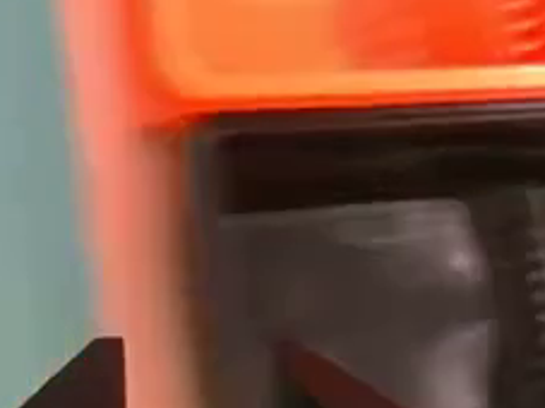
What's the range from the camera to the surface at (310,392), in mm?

88 millimeters

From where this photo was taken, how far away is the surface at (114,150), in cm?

22.7 centimeters

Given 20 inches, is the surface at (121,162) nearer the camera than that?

Yes

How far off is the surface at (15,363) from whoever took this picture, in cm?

33.6 centimeters

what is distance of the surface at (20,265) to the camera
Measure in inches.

13.6 inches

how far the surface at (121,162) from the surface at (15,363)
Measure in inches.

6.1 inches

